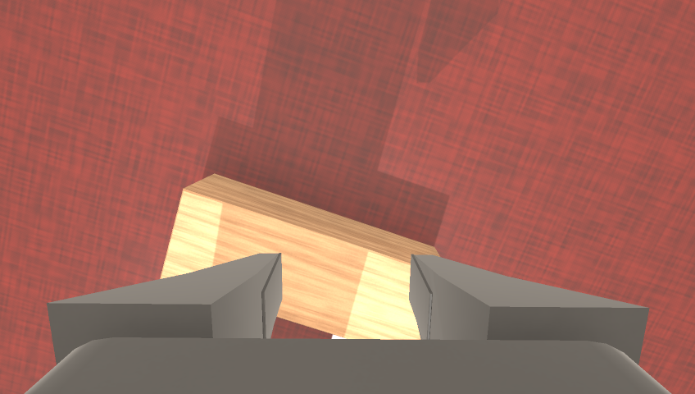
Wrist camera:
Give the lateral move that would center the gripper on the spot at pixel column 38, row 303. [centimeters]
19.7 cm to the left
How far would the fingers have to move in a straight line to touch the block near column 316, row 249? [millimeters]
63 mm
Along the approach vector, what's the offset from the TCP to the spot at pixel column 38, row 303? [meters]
0.110 m
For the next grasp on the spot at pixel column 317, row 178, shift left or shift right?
left
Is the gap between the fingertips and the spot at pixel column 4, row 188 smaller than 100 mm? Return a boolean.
false
